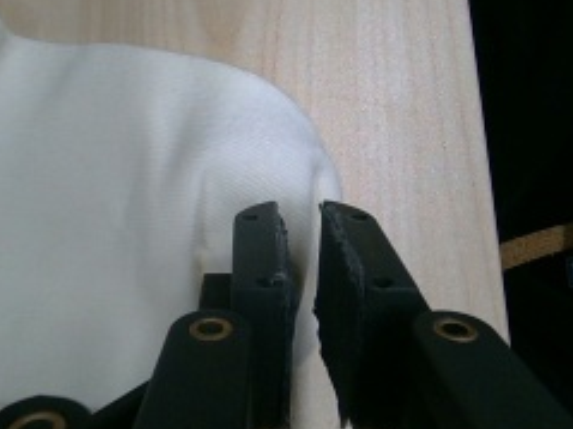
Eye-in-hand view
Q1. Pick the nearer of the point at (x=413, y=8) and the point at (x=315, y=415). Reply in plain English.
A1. The point at (x=315, y=415) is the nearer one.

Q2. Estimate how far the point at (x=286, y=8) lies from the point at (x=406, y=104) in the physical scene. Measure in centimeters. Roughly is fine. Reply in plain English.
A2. I get 4 cm.

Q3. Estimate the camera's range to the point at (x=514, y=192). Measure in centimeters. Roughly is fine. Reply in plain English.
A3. It's 25 cm away.

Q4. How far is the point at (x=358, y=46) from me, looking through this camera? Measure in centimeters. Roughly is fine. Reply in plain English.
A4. Looks like 14 cm.

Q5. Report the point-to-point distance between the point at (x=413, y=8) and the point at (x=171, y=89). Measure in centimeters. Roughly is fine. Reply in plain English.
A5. Straight line: 7 cm.

